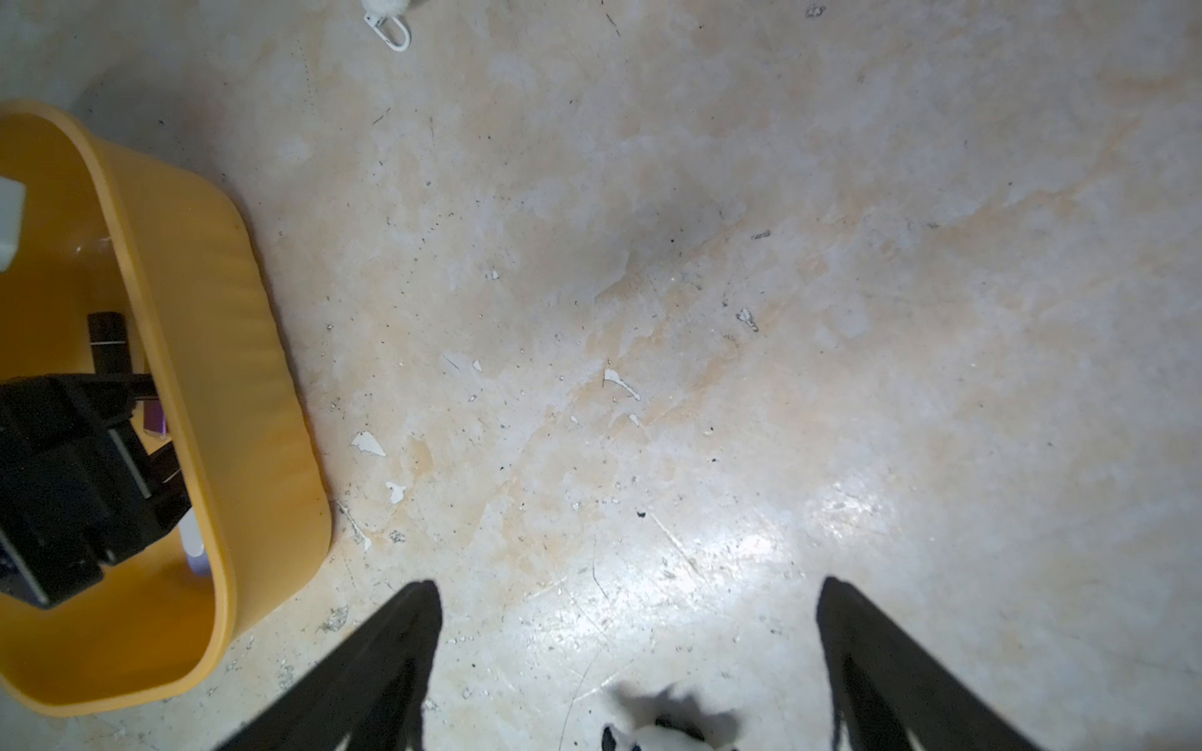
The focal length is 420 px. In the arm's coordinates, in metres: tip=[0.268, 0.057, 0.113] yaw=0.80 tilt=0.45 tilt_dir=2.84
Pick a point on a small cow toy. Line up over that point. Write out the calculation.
Small cow toy: at (663, 728)
Where the gripper would land: (659, 470)
Error right in the image: about 0.003 m
Error up in the image: about -0.115 m
Image right, in the arm's axes = (cos(yaw), sin(yaw)) = (cos(0.80), sin(0.80)) = (0.697, 0.717)
Image up, in the arm's axes = (-sin(yaw), cos(yaw)) = (-0.717, 0.697)
Move = error right * image right + error up * image up = 0.003 * (0.697, 0.717) + (-0.115) * (-0.717, 0.697) = (0.085, -0.078) m
Goal = tip + move = (0.268, 0.057) + (0.085, -0.078) = (0.353, -0.021) m
Length of the move = sqrt(0.085^2 + (-0.078)^2) = 0.115 m
Lined up already (within 0.02 m)? 0.115 >= 0.02, so no
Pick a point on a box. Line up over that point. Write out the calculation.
Box: at (260, 390)
Where the gripper would land: (659, 470)
Error right in the image: about -0.195 m
Error up in the image: about 0.033 m
Image right, in the arm's axes = (cos(yaw), sin(yaw)) = (cos(0.80), sin(0.80)) = (0.697, 0.717)
Image up, in the arm's axes = (-sin(yaw), cos(yaw)) = (-0.717, 0.697)
Move = error right * image right + error up * image up = -0.195 * (0.697, 0.717) + 0.033 * (-0.717, 0.697) = (-0.160, -0.117) m
Goal = tip + move = (0.268, 0.057) + (-0.160, -0.117) = (0.108, -0.060) m
Length of the move = sqrt((-0.160)^2 + (-0.117)^2) = 0.198 m
Lined up already (within 0.02 m)? 0.198 >= 0.02, so no
